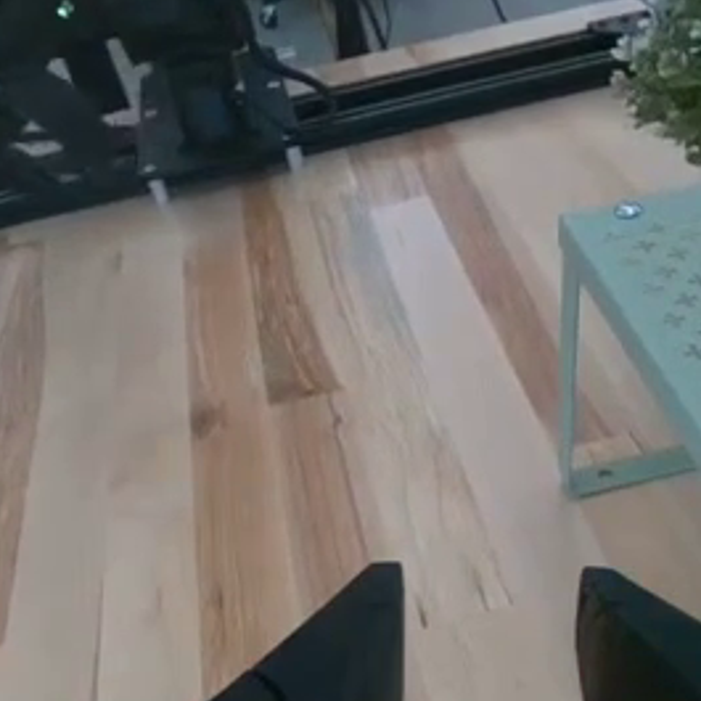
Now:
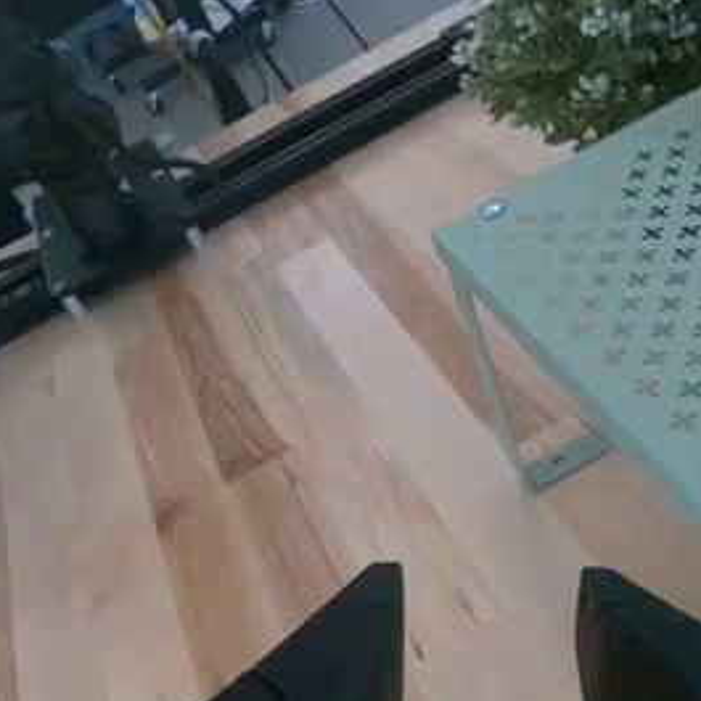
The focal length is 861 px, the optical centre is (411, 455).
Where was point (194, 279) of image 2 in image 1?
[284, 198]
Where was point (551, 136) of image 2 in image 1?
[693, 155]
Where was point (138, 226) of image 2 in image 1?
[242, 130]
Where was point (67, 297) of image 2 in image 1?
[154, 181]
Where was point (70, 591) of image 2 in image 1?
[91, 466]
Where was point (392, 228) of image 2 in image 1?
[493, 203]
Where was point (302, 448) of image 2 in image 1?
[354, 392]
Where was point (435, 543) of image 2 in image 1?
[463, 520]
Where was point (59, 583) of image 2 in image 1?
[82, 456]
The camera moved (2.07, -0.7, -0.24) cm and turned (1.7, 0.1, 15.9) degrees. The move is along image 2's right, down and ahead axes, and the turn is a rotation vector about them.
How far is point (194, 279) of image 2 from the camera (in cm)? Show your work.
Same point in image 1: (284, 198)
Lens distortion: small
Corrected for the turn = (284, 198) rotated by (-1.7, -0.1, -15.9) degrees = (222, 270)
Shift in x = 222 - 194 = 28 px
Pixels from centre = 222 - 411 = -189 px
Depth = (focal length * move right - pixels from centre * move ahead) / shift = (861 * 2.07 - (-189) * (-0.24)) / 28 = (1782.27 - 45.36) / 28 = 1736.91 / 28 = 62.0 cm
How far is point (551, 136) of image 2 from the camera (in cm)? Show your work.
Same point in image 1: (693, 155)
Lens distortion: small
Corrected for the turn = (693, 155) rotated by (-1.7, -0.1, -15.9) degrees = (600, 119)
Shift in x = 600 - 551 = 49 px
Pixels from centre = 600 - 411 = 189 px
Depth = (focal length * move right - pixels from centre * move ahead) / shift = (861 * 2.07 - 189 * (-0.24)) / 49 = (1782.27 - (-45.36)) / 49 = 1827.63 / 49 = 37.3 cm
